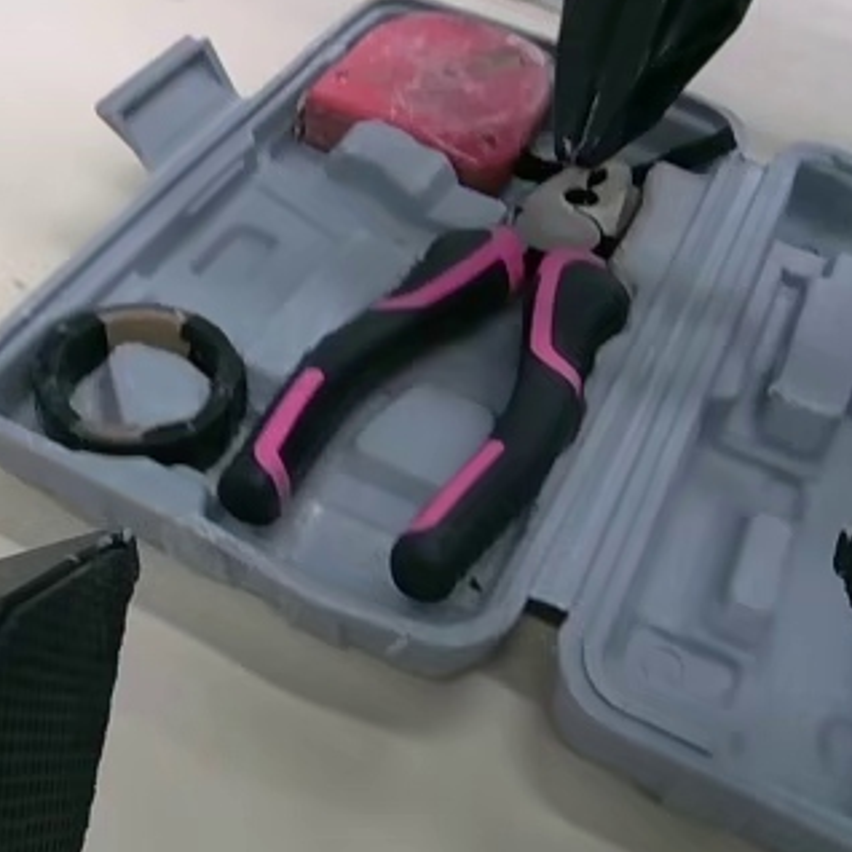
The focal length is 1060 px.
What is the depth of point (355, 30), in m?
0.304
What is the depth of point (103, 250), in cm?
23.1
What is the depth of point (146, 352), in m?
0.227
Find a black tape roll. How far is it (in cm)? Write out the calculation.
Position in the image: (76, 346)
Edges: (32, 362), (246, 399)
Span in pixels = √((246 - 32)² + (399 - 362)²) = 217 px
Actual span ≈ 4.3 cm
Distance = focal length · actual span / span in pixels = 1060 · 4.3 / 217 = 21.0 cm
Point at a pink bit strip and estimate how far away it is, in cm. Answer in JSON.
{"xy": [505, 247], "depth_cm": 24.8}
